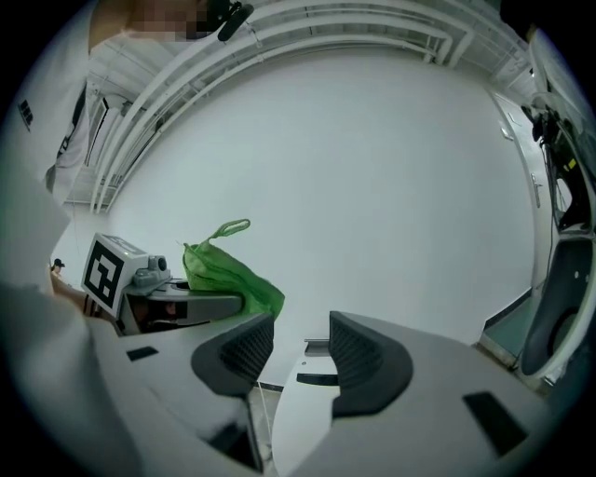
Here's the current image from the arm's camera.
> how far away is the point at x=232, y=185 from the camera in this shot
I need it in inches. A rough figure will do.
Looks like 31 inches.
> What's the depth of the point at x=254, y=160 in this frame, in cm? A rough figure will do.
Roughly 76 centimeters from the viewpoint.
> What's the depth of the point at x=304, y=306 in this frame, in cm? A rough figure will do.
I'd say 71 centimeters.
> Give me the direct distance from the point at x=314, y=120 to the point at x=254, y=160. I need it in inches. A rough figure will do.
They're about 17 inches apart.
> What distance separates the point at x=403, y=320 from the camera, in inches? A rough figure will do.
23 inches.
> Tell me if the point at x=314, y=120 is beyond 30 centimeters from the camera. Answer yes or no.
Yes.
